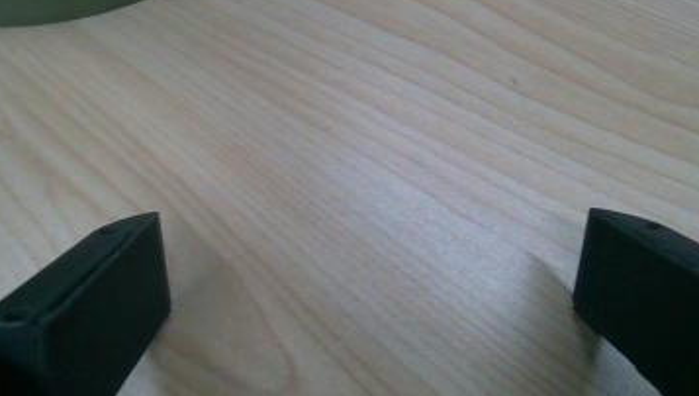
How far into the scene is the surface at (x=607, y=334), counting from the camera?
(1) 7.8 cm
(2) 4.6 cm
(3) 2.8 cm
(1) 7.8 cm

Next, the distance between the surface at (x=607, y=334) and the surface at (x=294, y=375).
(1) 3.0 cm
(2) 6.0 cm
(2) 6.0 cm

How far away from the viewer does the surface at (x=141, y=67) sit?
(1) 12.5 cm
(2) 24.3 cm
(1) 12.5 cm

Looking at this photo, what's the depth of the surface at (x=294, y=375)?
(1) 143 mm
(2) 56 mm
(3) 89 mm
(3) 89 mm

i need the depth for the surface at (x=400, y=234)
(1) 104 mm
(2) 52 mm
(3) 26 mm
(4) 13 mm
(1) 104 mm

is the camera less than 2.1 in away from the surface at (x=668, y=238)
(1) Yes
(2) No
(2) No

